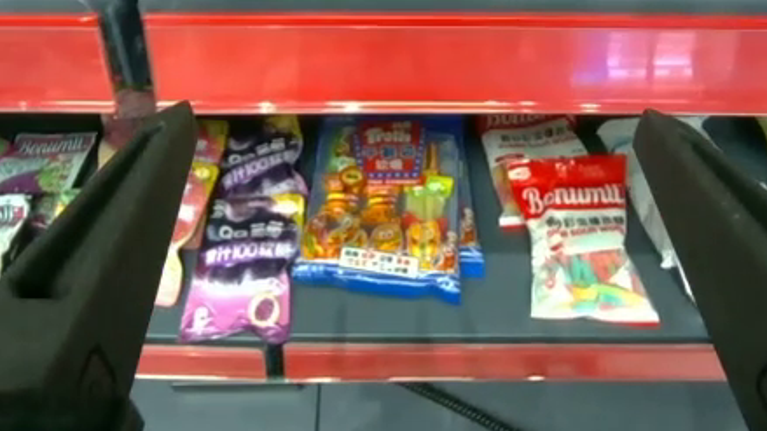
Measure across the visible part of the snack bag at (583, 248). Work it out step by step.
Physical size ≈ 16.7 cm
Opposite edges: (568, 159), (595, 319)
Apparent size = √((595 − 568)² + (319 − 159)²) = 162 px
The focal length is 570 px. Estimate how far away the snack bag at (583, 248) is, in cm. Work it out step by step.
Depth = focal length × physical size / apparent size = 570 × 16.7 / 162 = 58.8 cm
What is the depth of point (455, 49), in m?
0.220
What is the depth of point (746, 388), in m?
0.088
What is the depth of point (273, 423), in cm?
86.6
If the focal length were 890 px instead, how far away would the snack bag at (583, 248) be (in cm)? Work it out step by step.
Depth = focal length × physical size / apparent size = 890 × 16.7 / 162 = 91.7 cm
